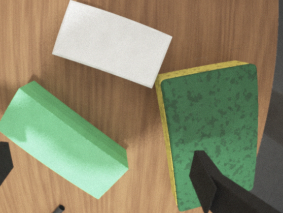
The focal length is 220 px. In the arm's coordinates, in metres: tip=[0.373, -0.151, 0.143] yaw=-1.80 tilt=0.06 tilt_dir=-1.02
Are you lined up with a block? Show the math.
Block: at (63, 140)
Spot straight below the gripper: (102, 122)
Offset right in the image ≈ -0.024 m
Offset up in the image ≈ -0.002 m
Image right, in the arm's axes = (cos(yaw), sin(yaw)) = (cos(-1.80), sin(-1.80)) = (-0.227, -0.974)
Image up, in the arm's axes = (-sin(yaw), cos(yaw)) = (0.974, -0.227)
Move = offset right × image right + offset up × image up = -0.024 × (-0.227, -0.974) + (-0.002) × (0.974, -0.227) = (0.004, 0.024) m
Target = tip + move = (0.373, -0.151) + (0.004, 0.024) = (0.377, -0.127) m
Distance to move = √(0.004² + 0.024²) = 0.024 m
Lined up (within 0.02 m)? 0.024 ≥ 0.02, so no
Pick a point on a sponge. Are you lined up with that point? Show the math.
Sponge: at (209, 123)
Spot straight below the gripper: (102, 122)
Offset right in the image ≈ 0.072 m
Offset up in the image ≈ 0.012 m
Image right, in the arm's axes = (cos(yaw), sin(yaw)) = (cos(-1.80), sin(-1.80)) = (-0.227, -0.974)
Image up, in the arm's axes = (-sin(yaw), cos(yaw)) = (0.974, -0.227)
Move = offset right × image right + offset up × image up = 0.072 × (-0.227, -0.974) + 0.012 × (0.974, -0.227) = (-0.005, -0.073) m
Target = tip + move = (0.373, -0.151) + (-0.005, -0.073) = (0.368, -0.224) m
Distance to move = √((-0.005)² + (-0.073)²) = 0.073 m
Lined up (within 0.02 m)? 0.073 ≥ 0.02, so no
